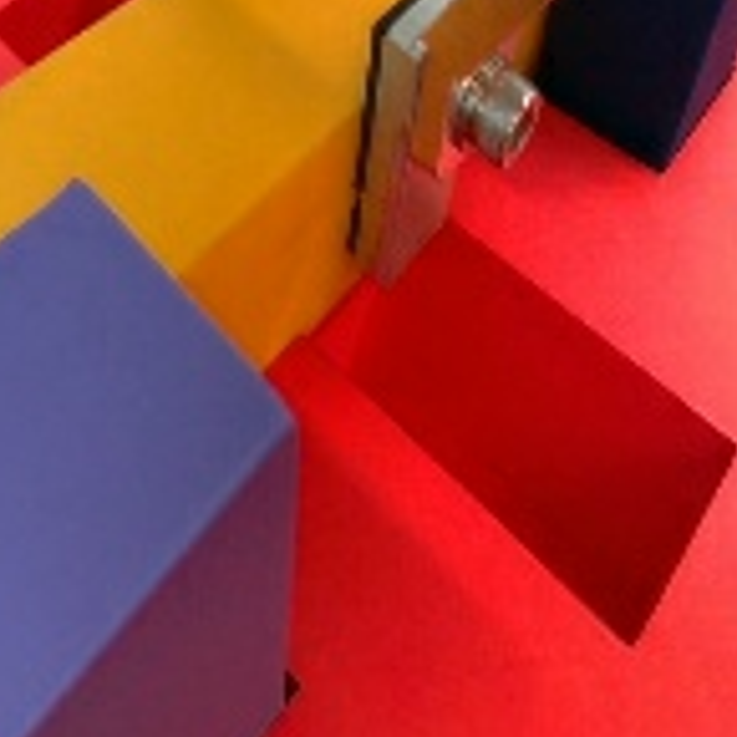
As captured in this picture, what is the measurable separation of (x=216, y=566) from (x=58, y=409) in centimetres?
1.5

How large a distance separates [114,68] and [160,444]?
68 millimetres

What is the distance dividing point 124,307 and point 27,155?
0.159 ft

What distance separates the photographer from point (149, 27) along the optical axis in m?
0.12

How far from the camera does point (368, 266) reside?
0.436ft

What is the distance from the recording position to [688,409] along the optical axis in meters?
0.14

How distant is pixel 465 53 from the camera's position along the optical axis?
110 mm

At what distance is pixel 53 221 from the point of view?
0.07 m

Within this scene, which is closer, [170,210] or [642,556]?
[170,210]

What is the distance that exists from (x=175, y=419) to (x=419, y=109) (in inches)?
2.47

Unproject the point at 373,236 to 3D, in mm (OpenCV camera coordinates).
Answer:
(1, -16, 128)

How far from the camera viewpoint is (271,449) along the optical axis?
0.06 m

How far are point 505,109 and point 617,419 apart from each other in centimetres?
5.6

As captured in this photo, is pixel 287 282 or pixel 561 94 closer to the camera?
pixel 287 282

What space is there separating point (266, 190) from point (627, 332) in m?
0.07

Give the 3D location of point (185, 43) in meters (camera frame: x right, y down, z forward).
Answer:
(-0.028, -0.037, 0.117)

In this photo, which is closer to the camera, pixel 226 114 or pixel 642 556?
pixel 226 114

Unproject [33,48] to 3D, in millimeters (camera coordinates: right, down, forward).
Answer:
(-84, -61, 188)

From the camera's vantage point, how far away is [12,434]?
0.06m

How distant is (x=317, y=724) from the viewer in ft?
0.35

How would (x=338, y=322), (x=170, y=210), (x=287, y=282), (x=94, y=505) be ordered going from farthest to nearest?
(x=338, y=322)
(x=287, y=282)
(x=170, y=210)
(x=94, y=505)

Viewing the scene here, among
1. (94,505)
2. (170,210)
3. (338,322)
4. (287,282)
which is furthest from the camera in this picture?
(338,322)

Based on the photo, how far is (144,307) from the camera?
65 millimetres
